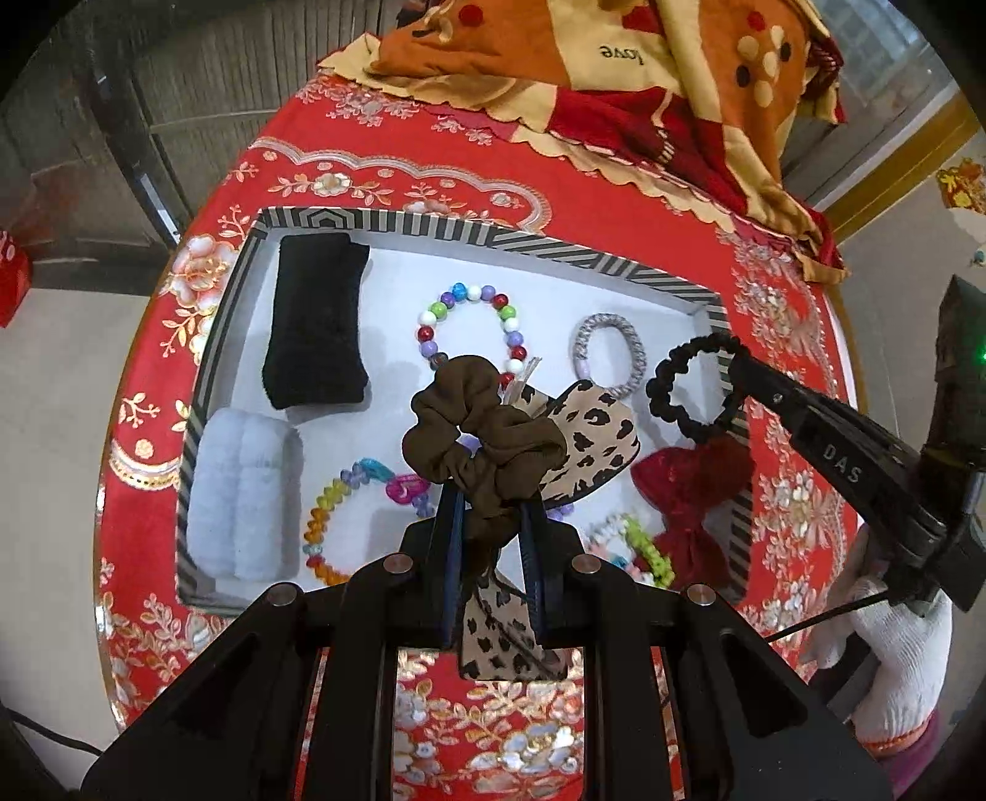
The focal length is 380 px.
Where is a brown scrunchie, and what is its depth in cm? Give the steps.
Location: (522, 448)
Endpoints: (415, 394), (526, 498)
Apparent size = √((526 − 415)² + (498 − 394)²) = 152 px
True size ≈ 5.0 cm
Distance = focal length × true size / apparent size = 380 × 5.0 / 152 = 12.5 cm
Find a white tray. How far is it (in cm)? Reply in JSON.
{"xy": [419, 254], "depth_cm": 23.1}
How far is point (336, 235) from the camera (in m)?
0.197
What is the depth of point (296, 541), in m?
0.171
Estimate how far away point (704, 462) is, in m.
0.212
